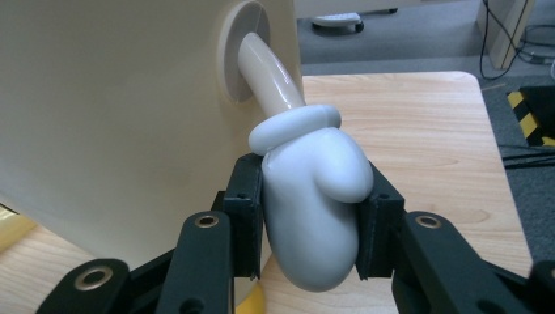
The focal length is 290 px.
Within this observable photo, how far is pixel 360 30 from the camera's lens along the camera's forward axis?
184.1 centimetres

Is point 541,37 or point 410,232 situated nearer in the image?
point 410,232

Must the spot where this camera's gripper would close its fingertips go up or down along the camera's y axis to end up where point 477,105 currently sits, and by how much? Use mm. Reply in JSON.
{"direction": "up", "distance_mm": 69}

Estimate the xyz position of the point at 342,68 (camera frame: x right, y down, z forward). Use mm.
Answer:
(365, -490, 1576)

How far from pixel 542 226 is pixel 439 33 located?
1.224 meters

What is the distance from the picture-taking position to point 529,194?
0.875m

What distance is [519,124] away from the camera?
1.079 meters

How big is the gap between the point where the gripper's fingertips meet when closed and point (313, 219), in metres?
0.036

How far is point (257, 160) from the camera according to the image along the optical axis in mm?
96

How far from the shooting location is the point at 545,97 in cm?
108.7

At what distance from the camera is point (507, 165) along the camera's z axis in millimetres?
965

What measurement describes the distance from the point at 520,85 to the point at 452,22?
673 mm

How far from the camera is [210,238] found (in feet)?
0.208

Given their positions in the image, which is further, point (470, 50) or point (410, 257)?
point (470, 50)

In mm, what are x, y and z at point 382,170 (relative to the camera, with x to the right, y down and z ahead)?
(113, 15, 303)

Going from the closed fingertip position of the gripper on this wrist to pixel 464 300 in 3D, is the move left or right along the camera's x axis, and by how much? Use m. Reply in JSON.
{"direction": "right", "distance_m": 0.022}

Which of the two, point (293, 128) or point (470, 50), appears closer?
point (293, 128)

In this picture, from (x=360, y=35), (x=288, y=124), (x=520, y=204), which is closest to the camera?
(x=288, y=124)

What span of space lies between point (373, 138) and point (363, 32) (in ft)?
5.691

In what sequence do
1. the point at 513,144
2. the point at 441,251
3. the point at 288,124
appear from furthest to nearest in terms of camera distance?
the point at 513,144
the point at 288,124
the point at 441,251

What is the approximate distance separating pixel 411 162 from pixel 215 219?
11.05 inches

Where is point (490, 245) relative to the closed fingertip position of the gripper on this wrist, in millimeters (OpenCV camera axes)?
(164, 65, 116)

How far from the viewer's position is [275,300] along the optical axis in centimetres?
23.4

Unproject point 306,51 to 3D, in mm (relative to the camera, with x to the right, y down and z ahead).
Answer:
(193, -669, 1804)

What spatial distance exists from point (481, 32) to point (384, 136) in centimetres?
163.5

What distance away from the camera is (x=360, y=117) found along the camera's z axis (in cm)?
37.2

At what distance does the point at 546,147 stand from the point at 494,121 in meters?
0.197
